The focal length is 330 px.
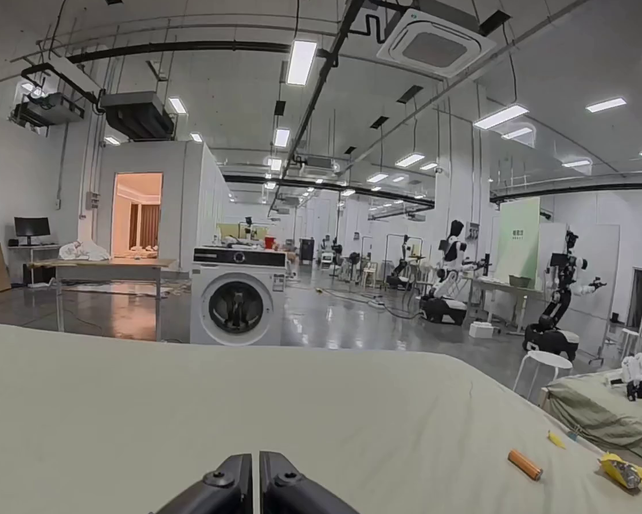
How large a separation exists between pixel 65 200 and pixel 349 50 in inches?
262.19

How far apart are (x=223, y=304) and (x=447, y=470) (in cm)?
189.8

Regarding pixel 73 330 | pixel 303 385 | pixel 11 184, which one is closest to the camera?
pixel 303 385

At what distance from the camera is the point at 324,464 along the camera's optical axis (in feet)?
1.340

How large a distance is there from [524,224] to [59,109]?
325.66 inches

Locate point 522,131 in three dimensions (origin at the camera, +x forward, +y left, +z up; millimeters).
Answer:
(7841, -5711, 3671)

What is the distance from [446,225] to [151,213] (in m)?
6.588

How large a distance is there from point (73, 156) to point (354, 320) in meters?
6.296

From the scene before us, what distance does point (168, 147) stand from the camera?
6391 millimetres

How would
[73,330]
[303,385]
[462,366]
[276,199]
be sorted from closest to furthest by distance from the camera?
[303,385] < [462,366] < [73,330] < [276,199]

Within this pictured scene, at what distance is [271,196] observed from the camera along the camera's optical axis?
316.29 inches

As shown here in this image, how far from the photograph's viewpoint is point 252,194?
26.171 ft

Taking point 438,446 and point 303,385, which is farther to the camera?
point 303,385

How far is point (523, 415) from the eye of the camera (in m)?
0.620

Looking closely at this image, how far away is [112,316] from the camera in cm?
315.1

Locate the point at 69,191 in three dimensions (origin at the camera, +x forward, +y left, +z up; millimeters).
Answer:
(5243, 4976, 1574)

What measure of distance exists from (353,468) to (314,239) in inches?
304.08

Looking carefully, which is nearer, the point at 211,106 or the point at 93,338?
the point at 93,338

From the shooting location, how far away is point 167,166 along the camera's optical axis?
639.6cm

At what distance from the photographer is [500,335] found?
4.311 metres

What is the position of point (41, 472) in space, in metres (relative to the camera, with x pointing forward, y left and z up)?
(0.244, 0.356, -0.268)

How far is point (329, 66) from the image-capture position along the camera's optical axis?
14.380ft

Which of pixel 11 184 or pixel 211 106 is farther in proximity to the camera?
pixel 211 106
